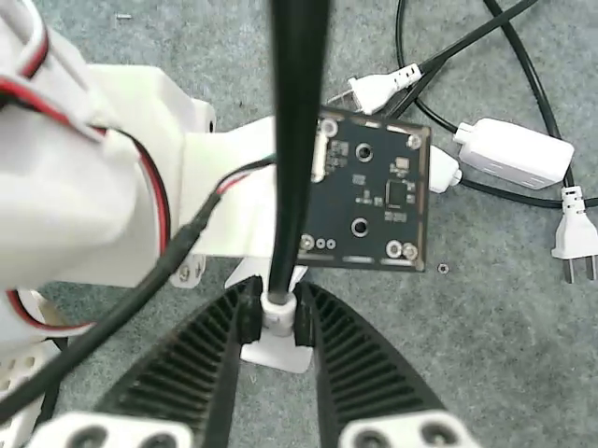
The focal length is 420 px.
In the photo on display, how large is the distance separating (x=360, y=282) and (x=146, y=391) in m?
0.17

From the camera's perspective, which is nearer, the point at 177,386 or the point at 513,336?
the point at 177,386

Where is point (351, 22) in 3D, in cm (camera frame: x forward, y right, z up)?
(26.4, 3.5, 12.2)

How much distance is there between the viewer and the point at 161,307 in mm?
222

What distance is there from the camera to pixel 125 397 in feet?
0.27

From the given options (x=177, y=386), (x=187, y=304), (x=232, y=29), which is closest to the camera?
(x=177, y=386)

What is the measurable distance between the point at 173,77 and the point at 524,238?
8.83 inches

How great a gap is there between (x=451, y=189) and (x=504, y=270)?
54 millimetres

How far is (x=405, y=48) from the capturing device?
10.33 inches

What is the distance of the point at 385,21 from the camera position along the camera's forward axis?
26.5cm

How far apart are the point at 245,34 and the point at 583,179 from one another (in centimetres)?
21.9

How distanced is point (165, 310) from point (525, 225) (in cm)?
20.8

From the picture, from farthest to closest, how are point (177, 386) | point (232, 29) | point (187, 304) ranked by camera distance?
point (232, 29)
point (187, 304)
point (177, 386)

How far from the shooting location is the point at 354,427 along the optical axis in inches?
3.00

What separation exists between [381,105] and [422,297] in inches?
4.33

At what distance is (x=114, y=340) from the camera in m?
0.23

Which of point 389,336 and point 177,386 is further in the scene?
point 389,336

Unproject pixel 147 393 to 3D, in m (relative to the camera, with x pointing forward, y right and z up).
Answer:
(0.083, -0.029, -0.034)

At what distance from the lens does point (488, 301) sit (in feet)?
0.79

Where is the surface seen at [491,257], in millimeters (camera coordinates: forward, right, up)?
(245, 113, -21)

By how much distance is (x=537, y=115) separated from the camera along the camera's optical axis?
10.06 inches

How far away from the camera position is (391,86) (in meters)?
0.23
